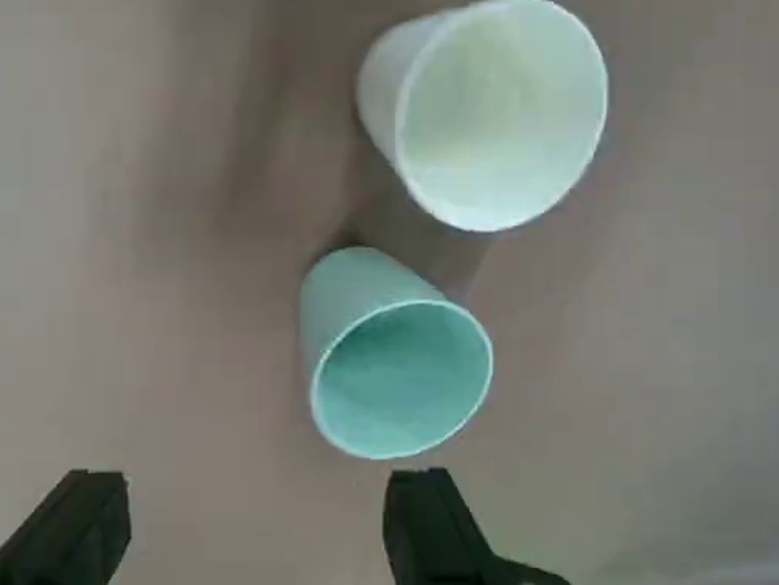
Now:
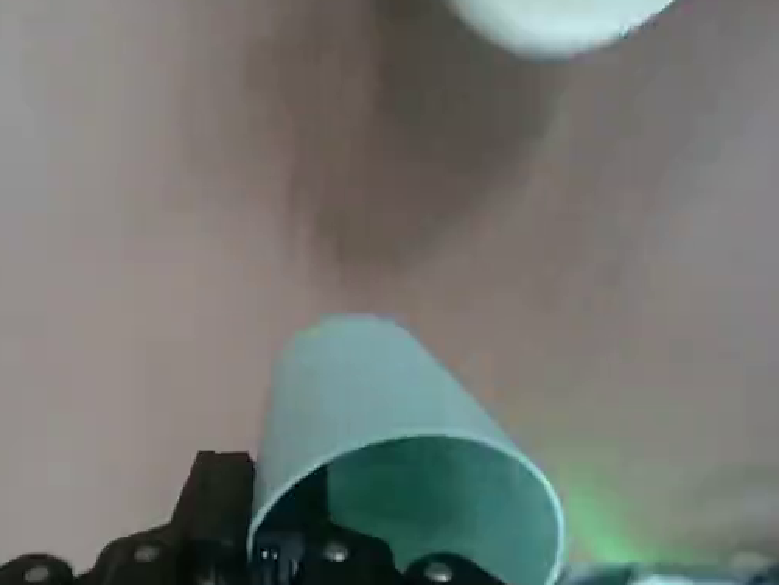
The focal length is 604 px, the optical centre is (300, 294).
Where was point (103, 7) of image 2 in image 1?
[156, 155]
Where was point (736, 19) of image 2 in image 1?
[609, 198]
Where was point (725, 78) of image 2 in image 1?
[605, 237]
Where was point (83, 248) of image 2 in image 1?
[107, 331]
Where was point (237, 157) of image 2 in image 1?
[241, 270]
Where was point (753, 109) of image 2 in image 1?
[625, 261]
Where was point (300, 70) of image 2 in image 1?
[297, 210]
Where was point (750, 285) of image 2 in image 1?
[632, 393]
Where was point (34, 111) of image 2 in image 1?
[89, 224]
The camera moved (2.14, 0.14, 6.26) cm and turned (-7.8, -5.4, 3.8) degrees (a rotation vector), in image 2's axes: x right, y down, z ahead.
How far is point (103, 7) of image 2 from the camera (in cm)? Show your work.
Match in image 1: (156, 155)
Lens distortion: small
Without the rotation = (156, 155) rotated by (7.8, 5.4, -3.8) degrees = (199, 77)
Parallax in x = 199 − 103 = 96 px
Pixels from centre = 199 − 300 = -101 px
Depth = (focal length × move right − pixels from centre × move ahead) / parallax = (604 × 2.14 − (-101) × 6.26) / 96 = (1292.56 − (-632.26)) / 96 = 1924.82 / 96 = 20.1 cm
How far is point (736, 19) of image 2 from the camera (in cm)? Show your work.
Match in image 1: (609, 198)
Lens distortion: small
Without the rotation = (609, 198) rotated by (7.8, 5.4, -3.8) degrees = (687, 79)
Parallax in y = 79 − 19 = 60 px
Pixels from centre = 79 − 294 = -215 px
Depth = (focal length × move down − pixels from centre × move ahead) / parallax = (604 × 0.14 − (-215) × 6.26) / 60 = (84.56 − (-1345.9)) / 60 = 1430.46 / 60 = 23.8 cm
